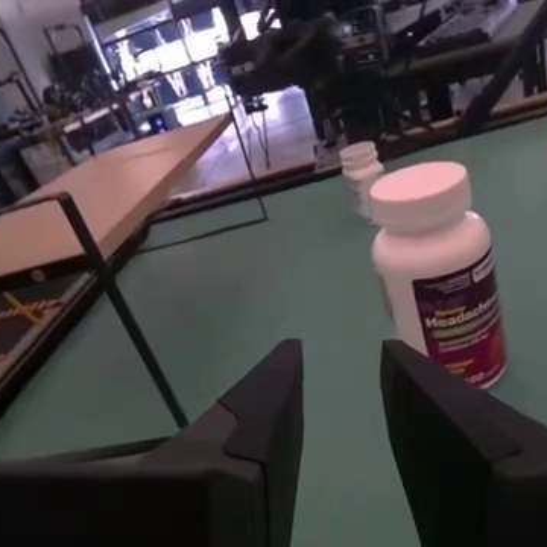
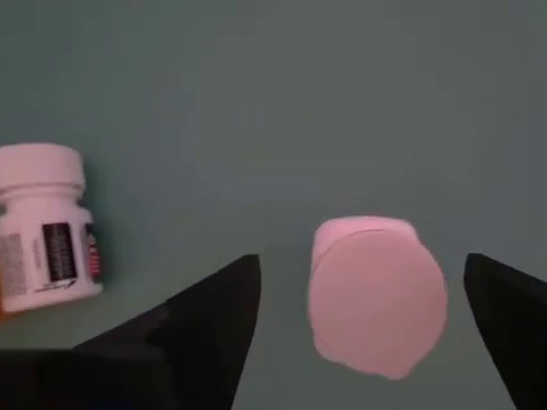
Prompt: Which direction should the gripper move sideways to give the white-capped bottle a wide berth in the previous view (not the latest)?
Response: left

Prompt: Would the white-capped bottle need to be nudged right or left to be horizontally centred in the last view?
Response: right

